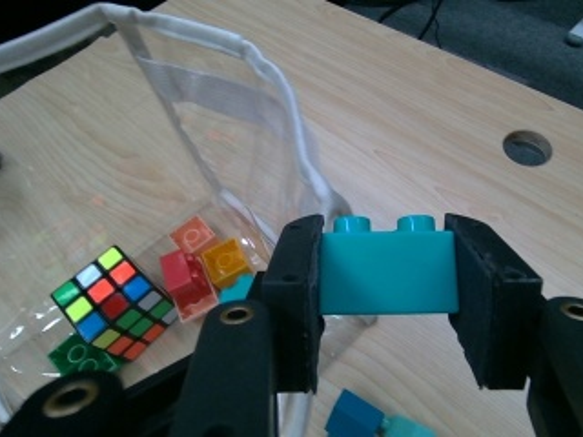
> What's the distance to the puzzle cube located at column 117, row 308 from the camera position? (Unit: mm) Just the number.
275
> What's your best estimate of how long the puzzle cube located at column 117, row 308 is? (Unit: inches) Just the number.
3.0
